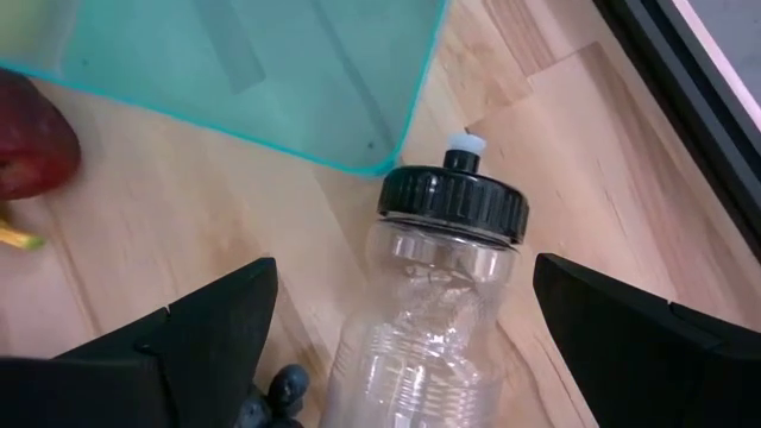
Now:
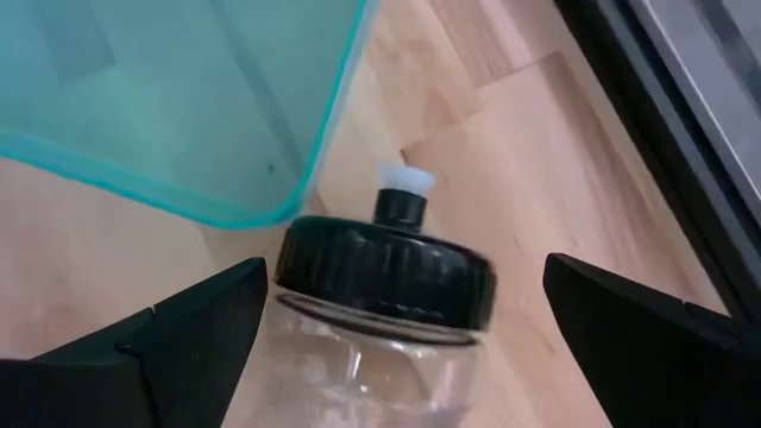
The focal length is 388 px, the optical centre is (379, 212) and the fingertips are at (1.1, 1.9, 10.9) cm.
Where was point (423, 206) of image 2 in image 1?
[477, 161]
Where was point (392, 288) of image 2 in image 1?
[455, 204]
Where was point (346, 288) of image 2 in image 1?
[427, 205]
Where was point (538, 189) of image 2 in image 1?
[576, 153]
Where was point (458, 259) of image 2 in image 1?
[498, 188]
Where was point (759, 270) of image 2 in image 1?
out of view
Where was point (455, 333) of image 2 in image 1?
[497, 237]
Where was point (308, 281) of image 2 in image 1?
[402, 204]
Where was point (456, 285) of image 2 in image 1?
[496, 205]
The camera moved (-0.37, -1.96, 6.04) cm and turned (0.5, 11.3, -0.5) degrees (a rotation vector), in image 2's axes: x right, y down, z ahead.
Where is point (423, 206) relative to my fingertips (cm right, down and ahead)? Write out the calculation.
In image 1: (477, 161)
Lens distortion: small
With the camera's turn undone = (477, 161) rotated by (-0.5, -11.3, 0.5) degrees = (399, 166)
Parallax in y = 166 - 206 = -40 px
Pixels from centre = 166 - 212 = -46 px
Depth = (focal length × move down - pixels from centre × move ahead) / parallax = (388 × (-1.96) - (-46) × 6.04) / (-40) = (-760.48 - (-277.84)) / (-40) = -482.64 / (-40) = 12.1 cm
Right of the camera = (x - centre x) × depth / focal length = (423 - 379) × 12.1 / 388 = 1.4 cm
Down from the camera = (y - centre y) × depth / focal length = (206 - 212) × 12.1 / 388 = -0.2 cm
Offset = (right, down, depth) - fingertips = (1.4, -0.2, 12.1) - (1.1, 1.9, 10.9) = (0.3, -2.1, 1.2) cm
Between the fingers? no
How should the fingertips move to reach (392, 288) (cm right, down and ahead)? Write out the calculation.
In image 1: (455, 204)
Lens distortion: small
With the camera's turn undone = (455, 204) rotated by (-0.5, -11.3, 0.5) degrees = (378, 208)
Parallax in y = 208 - 288 = -80 px
Pixels from centre = 208 - 212 = -4 px
Depth = (focal length × move down - pixels from centre × move ahead) / parallax = (388 × (-1.96) - (-4) × 6.04) / (-80) = (-760.48 - (-24.16)) / (-80) = -736.32 / (-80) = 9.2 cm
Right of the camera = (x - centre x) × depth / focal length = (392 - 379) × 9.2 / 388 = 0.3 cm
Down from the camera = (y - centre y) × depth / focal length = (288 - 212) × 9.2 / 388 = 1.8 cm
Offset = (right, down, depth) - fingertips = (0.3, 1.8, 9.2) - (1.1, 1.9, 10.9) = (-0.8, -0.1, -1.7) cm
Between the fingers? yes
